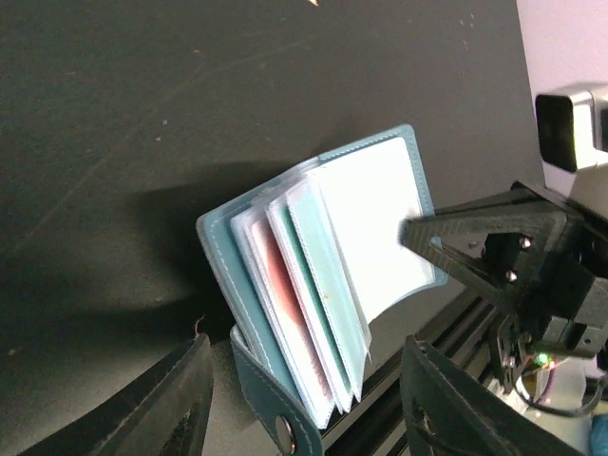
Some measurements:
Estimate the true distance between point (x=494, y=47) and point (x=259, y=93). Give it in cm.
About 41.0 cm

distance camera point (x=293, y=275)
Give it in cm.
About 13.8 cm

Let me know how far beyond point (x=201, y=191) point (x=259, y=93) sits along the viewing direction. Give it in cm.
About 2.6 cm

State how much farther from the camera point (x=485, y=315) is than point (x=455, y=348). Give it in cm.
About 4.8 cm

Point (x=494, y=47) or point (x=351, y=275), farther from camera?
Point (x=494, y=47)

